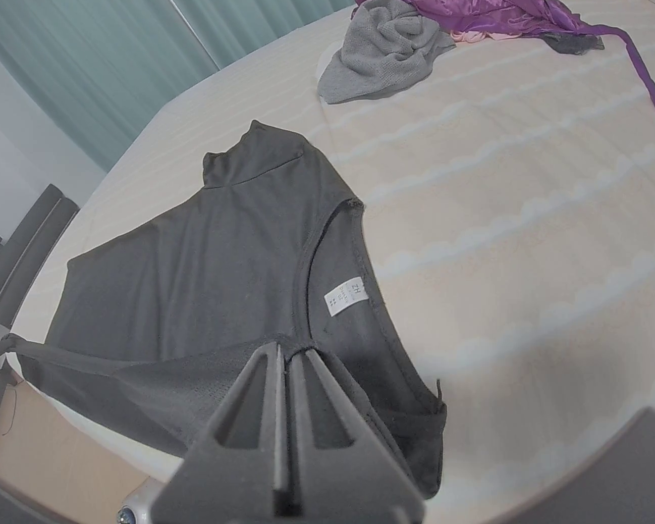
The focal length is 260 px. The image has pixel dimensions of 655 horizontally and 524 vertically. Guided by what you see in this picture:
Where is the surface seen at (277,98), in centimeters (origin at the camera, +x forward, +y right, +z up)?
(46.6, -9.4, 33.4)

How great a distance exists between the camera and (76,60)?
987 mm

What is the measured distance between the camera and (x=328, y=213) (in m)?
0.240

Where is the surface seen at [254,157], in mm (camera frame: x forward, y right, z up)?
(359, -107, 155)

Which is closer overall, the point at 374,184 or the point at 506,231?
the point at 506,231

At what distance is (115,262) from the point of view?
348mm

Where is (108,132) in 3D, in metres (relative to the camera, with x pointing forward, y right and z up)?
(1.565, -1.867, 1.064)

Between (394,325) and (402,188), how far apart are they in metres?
0.126

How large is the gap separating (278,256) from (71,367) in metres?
0.325

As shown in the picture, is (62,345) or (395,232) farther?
(62,345)

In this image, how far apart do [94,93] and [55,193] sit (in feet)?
3.127

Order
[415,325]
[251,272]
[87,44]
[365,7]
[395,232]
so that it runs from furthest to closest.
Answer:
1. [87,44]
2. [365,7]
3. [251,272]
4. [395,232]
5. [415,325]

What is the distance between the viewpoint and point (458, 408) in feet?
0.467

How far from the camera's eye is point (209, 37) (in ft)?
3.537

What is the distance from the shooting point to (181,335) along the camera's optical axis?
0.233 m

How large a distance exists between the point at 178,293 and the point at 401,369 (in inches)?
9.30

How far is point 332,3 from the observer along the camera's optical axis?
3.280ft

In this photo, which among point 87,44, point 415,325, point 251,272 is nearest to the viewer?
point 415,325

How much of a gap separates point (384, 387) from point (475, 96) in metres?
0.320

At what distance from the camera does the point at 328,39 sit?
0.585 meters

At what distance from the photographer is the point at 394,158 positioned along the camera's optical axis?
0.260 meters

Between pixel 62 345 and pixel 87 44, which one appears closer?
pixel 62 345

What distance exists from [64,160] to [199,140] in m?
2.451
